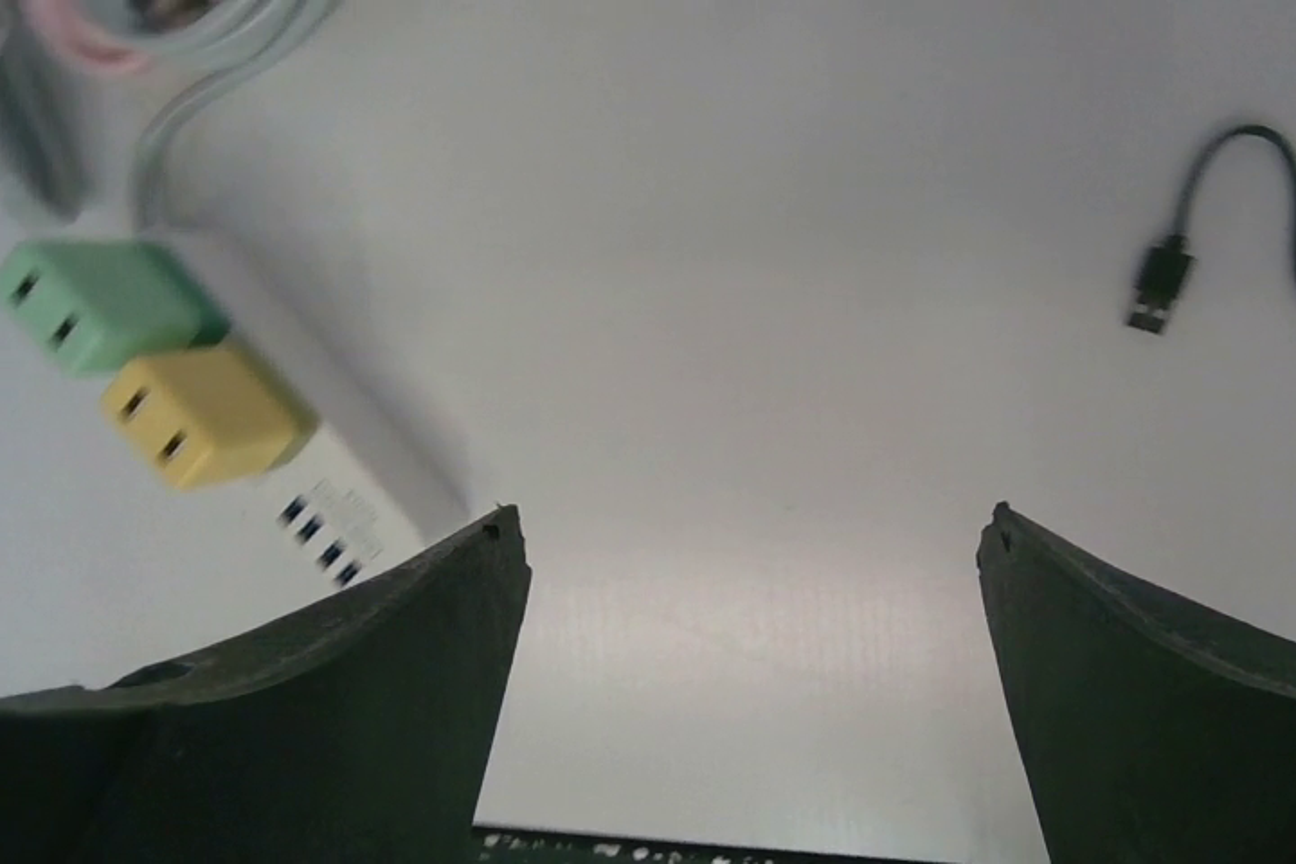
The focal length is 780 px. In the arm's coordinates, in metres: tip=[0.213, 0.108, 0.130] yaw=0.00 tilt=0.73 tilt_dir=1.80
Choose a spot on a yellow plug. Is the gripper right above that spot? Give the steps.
Yellow plug: at (202, 409)
Spot straight below the gripper: (828, 415)
Gap right in the picture: about -0.187 m
Gap up in the picture: about 0.006 m
Picture right, in the arm's axes = (cos(yaw), sin(yaw)) = (cos(0.00), sin(0.00)) = (1.000, 0.000)
Picture up, in the arm's axes = (-sin(yaw), cos(yaw)) = (0.000, 1.000)
Move = gap right * picture right + gap up * picture up = -0.187 * (1.000, 0.000) + 0.006 * (0.000, 1.000) = (-0.187, 0.006) m
Target = tip + move = (0.213, 0.108) + (-0.187, 0.006) = (0.026, 0.114) m
Distance to move = sqrt((-0.187)^2 + 0.006^2) = 0.187 m
Lined up (within 0.02 m)? 0.187 >= 0.02, so no
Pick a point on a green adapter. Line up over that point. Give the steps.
Green adapter: at (107, 301)
Spot straight below the gripper: (828, 415)
Gap right in the picture: about -0.219 m
Gap up in the picture: about 0.039 m
Picture right, in the arm's axes = (cos(yaw), sin(yaw)) = (cos(0.00), sin(0.00)) = (1.000, 0.000)
Picture up, in the arm's axes = (-sin(yaw), cos(yaw)) = (0.000, 1.000)
Move = gap right * picture right + gap up * picture up = -0.219 * (1.000, 0.000) + 0.039 * (0.000, 1.000) = (-0.219, 0.039) m
Target = tip + move = (0.213, 0.108) + (-0.219, 0.039) = (-0.006, 0.147) m
Distance to move = sqrt((-0.219)^2 + 0.039^2) = 0.222 m
Lined up to begin with (within 0.02 m)? 0.222 >= 0.02, so no
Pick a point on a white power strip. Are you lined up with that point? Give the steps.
White power strip: at (360, 504)
Spot straight below the gripper: (828, 415)
Gap right in the picture: about -0.164 m
Gap up in the picture: about -0.033 m
Picture right, in the arm's axes = (cos(yaw), sin(yaw)) = (cos(0.00), sin(0.00)) = (1.000, 0.000)
Picture up, in the arm's axes = (-sin(yaw), cos(yaw)) = (0.000, 1.000)
Move = gap right * picture right + gap up * picture up = -0.164 * (1.000, 0.000) + (-0.033) * (0.000, 1.000) = (-0.164, -0.033) m
Target = tip + move = (0.213, 0.108) + (-0.164, -0.033) = (0.049, 0.075) m
Distance to move = sqrt((-0.164)^2 + (-0.033)^2) = 0.167 m
Lined up (within 0.02 m)? 0.167 >= 0.02, so no
